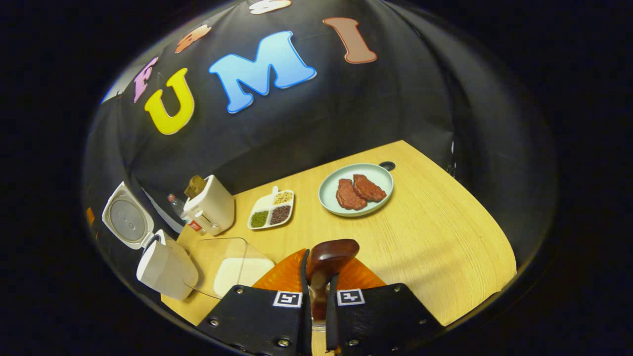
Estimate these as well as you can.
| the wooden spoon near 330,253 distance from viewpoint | 8.2 centimetres |
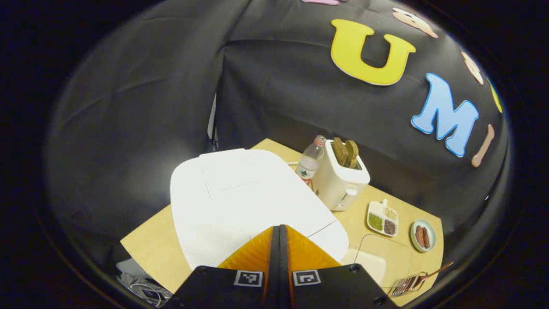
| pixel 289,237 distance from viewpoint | 11.8 centimetres |
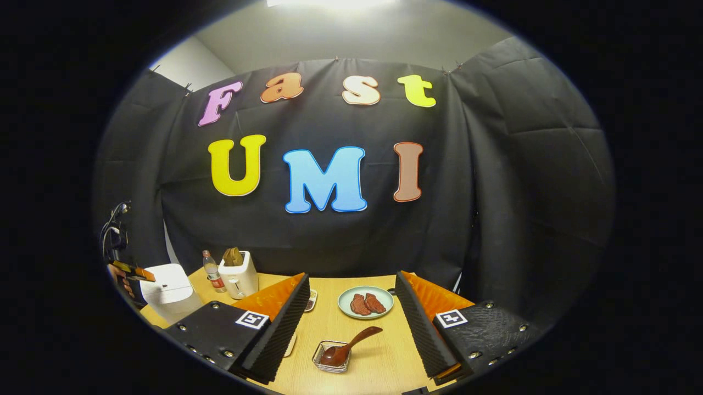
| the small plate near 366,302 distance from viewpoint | 50.1 centimetres |
